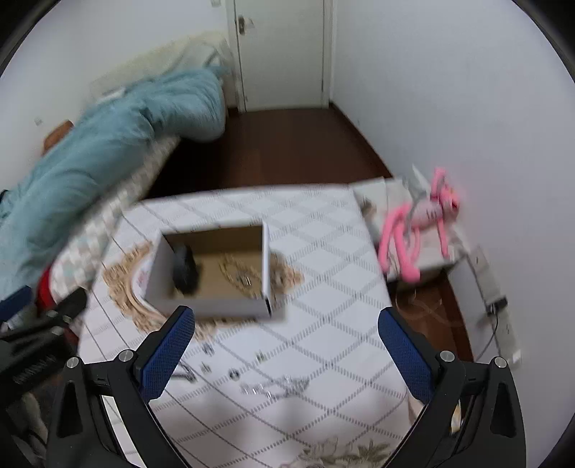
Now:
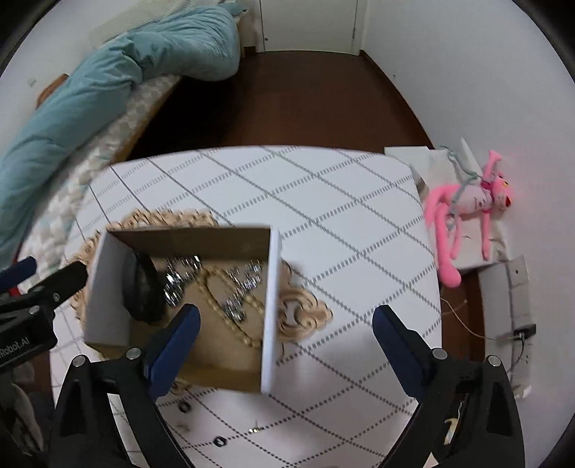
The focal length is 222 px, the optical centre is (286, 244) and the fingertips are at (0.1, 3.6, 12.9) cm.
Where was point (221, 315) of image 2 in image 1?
[236, 283]
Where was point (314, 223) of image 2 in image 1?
[289, 232]
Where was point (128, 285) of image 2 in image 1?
[180, 266]
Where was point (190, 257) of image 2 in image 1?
[214, 253]
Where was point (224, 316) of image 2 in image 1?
[238, 284]
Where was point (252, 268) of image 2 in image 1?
[253, 257]
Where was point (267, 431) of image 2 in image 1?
[268, 360]
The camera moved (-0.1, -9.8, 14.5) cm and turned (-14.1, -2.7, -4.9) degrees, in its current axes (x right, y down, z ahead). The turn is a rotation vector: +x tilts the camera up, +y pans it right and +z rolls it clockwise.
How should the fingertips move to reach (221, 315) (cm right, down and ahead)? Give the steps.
Match in image 1: (236, 283)
Lens distortion: small
Corrected for the turn = (236, 283) rotated by (14.1, 2.7, 4.9) degrees = (247, 224)
Disparity in y = 224 - 315 = -91 px
Pixels from centre = 224 - 244 = -20 px
Depth = (focal length × move down - pixels from centre × move ahead) / disparity = (222 × (-9.8) - (-20) × 14.5) / (-91) = (-2175.6 - (-290)) / (-91) = -1885.6 / (-91) = 20.7 cm
Right of the camera ≈ -6.4 cm
Down from the camera ≈ 7.0 cm
Offset = (right, down, depth) - fingertips = (-6.4, 7.0, 20.7) - (0.1, 3.6, 12.9) = (-6.5, 3.4, 7.8) cm
Between the fingers? no
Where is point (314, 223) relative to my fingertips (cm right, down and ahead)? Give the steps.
Match in image 1: (289, 232)
Lens distortion: small
Corrected for the turn = (289, 232) rotated by (14.1, 2.7, 4.9) degrees = (303, 176)
Disparity in y = 176 - 223 = -47 px
Pixels from centre = 176 - 244 = -68 px
Depth = (focal length × move down - pixels from centre × move ahead) / disparity = (222 × (-9.8) - (-68) × 14.5) / (-47) = (-2175.6 - (-986)) / (-47) = -1189.6 / (-47) = 25.3 cm
Right of the camera = (x - centre x) × depth / focal length = (314 - 286) × 25.3 / 222 = 3.2 cm
Down from the camera = (y - centre y) × depth / focal length = (223 - 244) × 25.3 / 222 = -2.4 cm
Offset = (right, down, depth) - fingertips = (3.2, -2.4, 25.3) - (0.1, 3.6, 12.9) = (3.1, -6.0, 12.4) cm
Between the fingers? no
